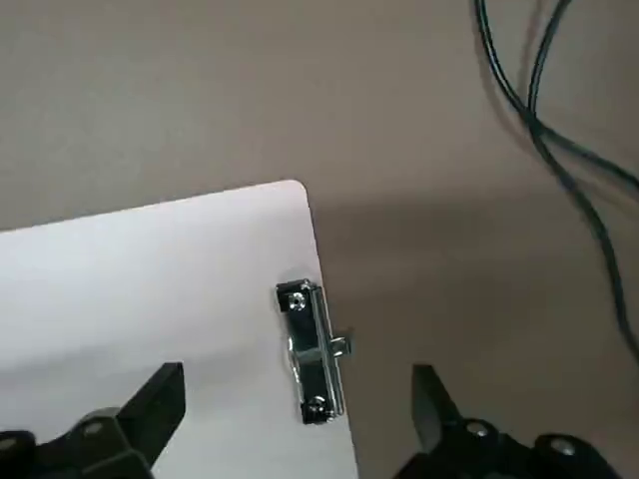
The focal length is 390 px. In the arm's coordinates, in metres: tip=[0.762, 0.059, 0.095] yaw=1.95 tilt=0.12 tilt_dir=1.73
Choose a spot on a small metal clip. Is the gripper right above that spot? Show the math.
Small metal clip: at (314, 348)
Where the gripper would land: (293, 305)
Error right in the image ≈ 0.013 m
Error up in the image ≈ -0.029 m
Image right, in the arm's axes = (cos(yaw), sin(yaw)) = (cos(1.95), sin(1.95)) = (-0.370, 0.929)
Image up, in the arm's axes = (-sin(yaw), cos(yaw)) = (-0.929, -0.370)
Move = error right · image right + error up · image up = 0.013 · (-0.370, 0.929) + (-0.029) · (-0.929, -0.370) = (0.022, 0.023) m
Target = tip + move = (0.762, 0.059) + (0.022, 0.023) = (0.784, 0.082) m
Length of the move = √(0.022² + 0.023²) = 0.032 m
Lined up (within 0.02 m)? 0.032 ≥ 0.02, so no
